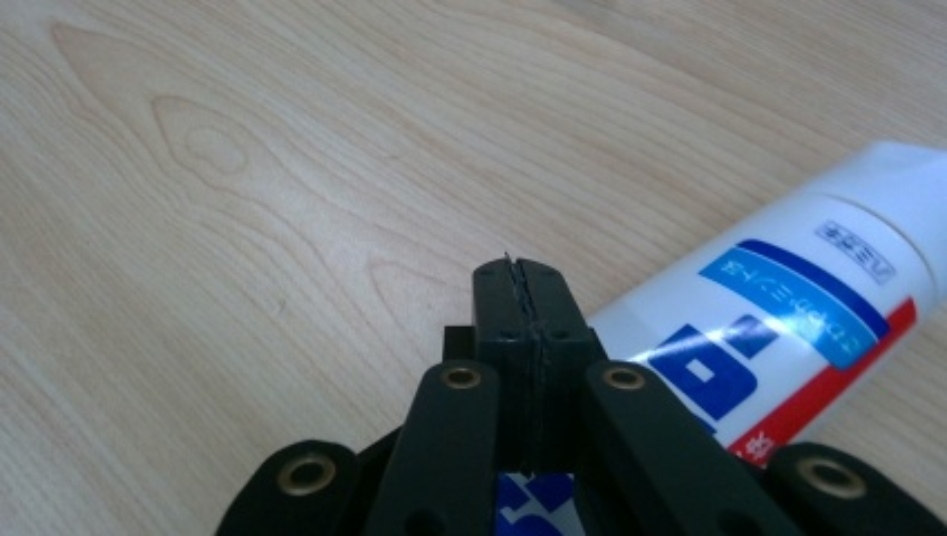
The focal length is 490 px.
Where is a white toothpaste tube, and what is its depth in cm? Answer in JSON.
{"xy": [760, 324], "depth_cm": 10.7}
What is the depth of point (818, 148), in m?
0.153
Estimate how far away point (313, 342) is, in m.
0.128
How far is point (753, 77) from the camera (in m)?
0.165
